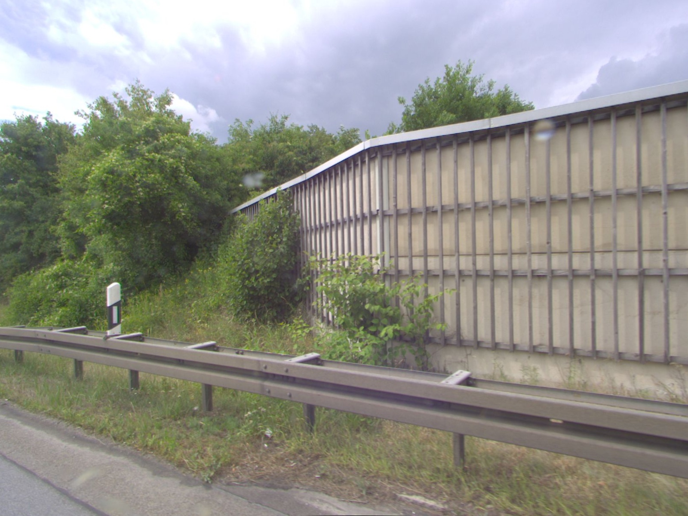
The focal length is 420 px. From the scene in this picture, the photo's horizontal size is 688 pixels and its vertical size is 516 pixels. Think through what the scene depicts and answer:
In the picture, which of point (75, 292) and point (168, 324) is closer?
point (168, 324)

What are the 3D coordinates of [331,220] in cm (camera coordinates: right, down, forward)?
(-19, -57, 672)

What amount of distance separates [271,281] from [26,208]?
705 inches

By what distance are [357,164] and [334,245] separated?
4.42 feet

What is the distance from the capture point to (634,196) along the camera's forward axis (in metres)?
4.09

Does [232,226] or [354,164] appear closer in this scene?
[354,164]

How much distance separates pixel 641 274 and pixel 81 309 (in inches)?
461

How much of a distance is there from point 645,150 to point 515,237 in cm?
142

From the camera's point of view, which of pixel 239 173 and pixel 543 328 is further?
pixel 239 173

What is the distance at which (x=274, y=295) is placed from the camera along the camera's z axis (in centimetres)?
769

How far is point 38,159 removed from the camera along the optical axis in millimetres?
21188

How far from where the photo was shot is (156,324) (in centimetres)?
979

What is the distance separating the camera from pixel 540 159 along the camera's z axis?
14.8ft

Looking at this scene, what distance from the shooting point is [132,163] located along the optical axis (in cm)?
1125

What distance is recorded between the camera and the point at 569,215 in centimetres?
437

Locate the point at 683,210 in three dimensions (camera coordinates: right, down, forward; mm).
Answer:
(3180, -429, 3874)

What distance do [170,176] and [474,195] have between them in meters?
9.23

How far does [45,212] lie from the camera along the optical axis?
19738mm

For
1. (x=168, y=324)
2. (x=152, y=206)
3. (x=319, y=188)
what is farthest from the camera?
(x=152, y=206)

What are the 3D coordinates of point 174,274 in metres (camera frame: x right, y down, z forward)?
(-4.95, 0.47, 12.51)

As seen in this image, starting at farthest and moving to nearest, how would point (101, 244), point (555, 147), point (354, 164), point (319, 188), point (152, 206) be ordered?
1. point (101, 244)
2. point (152, 206)
3. point (319, 188)
4. point (354, 164)
5. point (555, 147)

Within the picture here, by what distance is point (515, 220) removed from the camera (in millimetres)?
4661

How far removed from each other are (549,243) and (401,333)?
1912 mm
